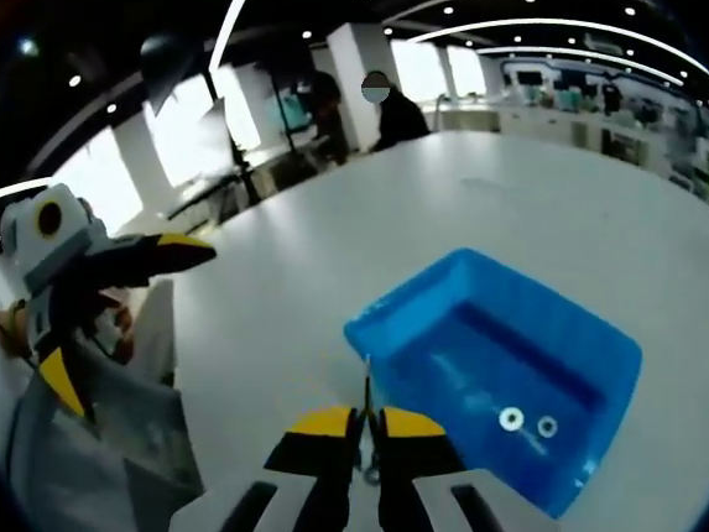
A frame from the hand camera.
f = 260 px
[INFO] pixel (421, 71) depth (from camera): 395cm
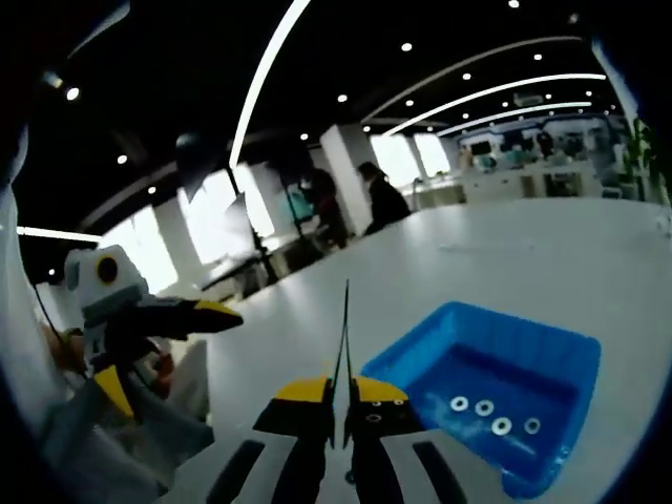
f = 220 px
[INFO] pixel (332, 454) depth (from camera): 14cm
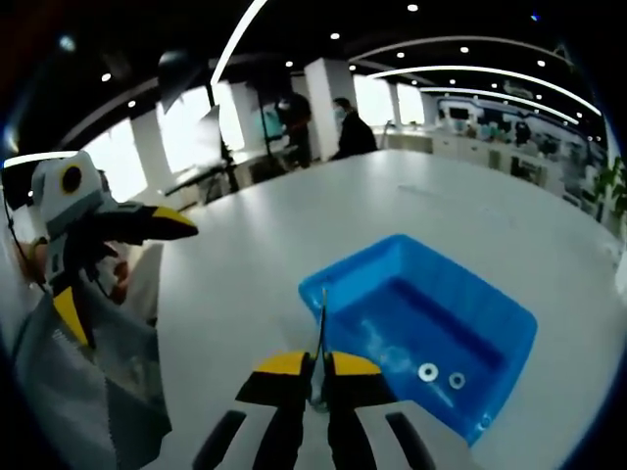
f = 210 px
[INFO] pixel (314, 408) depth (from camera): 13cm
